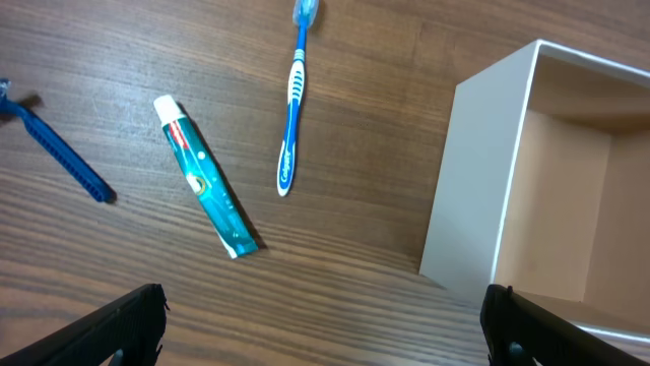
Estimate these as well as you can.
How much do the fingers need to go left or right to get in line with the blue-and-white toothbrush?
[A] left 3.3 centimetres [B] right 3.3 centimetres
[A] left 3.3 centimetres
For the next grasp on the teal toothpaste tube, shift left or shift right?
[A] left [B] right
[A] left
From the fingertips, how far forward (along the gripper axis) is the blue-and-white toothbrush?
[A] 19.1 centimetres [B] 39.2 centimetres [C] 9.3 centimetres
[A] 19.1 centimetres
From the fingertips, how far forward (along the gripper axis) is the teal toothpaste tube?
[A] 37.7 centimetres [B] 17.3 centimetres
[B] 17.3 centimetres
